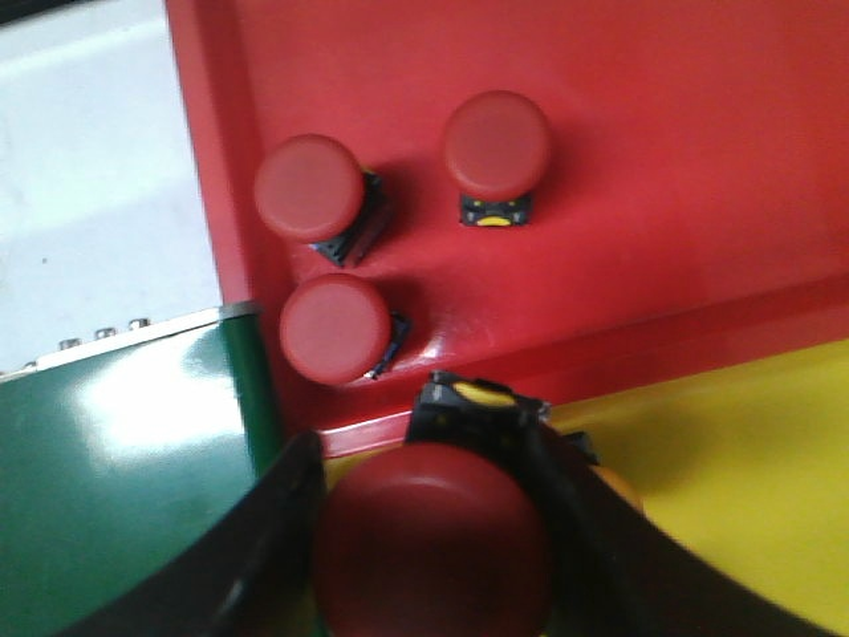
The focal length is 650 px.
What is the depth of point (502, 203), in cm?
25.5
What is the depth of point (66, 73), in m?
0.325
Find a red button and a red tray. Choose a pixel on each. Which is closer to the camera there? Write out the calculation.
Red button: pixel (496, 140), depth ≈ 22.5 cm
Red tray: pixel (682, 248), depth ≈ 28.6 cm
Comparison: 22.5 < 28.6
Closer to the camera: red button
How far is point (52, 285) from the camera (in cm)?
31.7
